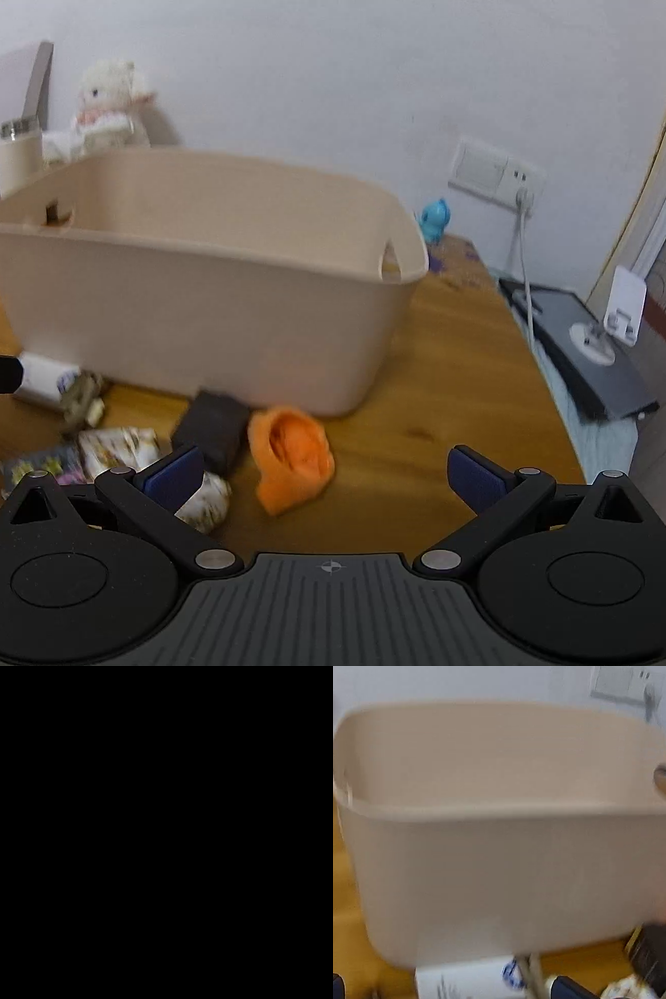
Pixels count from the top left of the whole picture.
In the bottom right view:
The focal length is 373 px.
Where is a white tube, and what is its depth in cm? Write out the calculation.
Position in the image: (469, 997)
Opposite edges: (417, 997), (525, 982)
Size in pixels = √((525 - 417)² + (997 - 982)²) = 109 px
Real size ≈ 6.2 cm
Depth = focal length · real size / size in pixels = 373 · 6.2 / 109 = 21.2 cm
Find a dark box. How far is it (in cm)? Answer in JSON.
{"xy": [660, 959], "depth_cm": 20.3}
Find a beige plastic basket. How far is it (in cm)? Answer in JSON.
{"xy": [538, 845], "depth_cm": 16.0}
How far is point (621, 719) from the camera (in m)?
0.328
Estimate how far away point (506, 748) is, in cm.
33.6
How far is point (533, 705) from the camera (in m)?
0.315
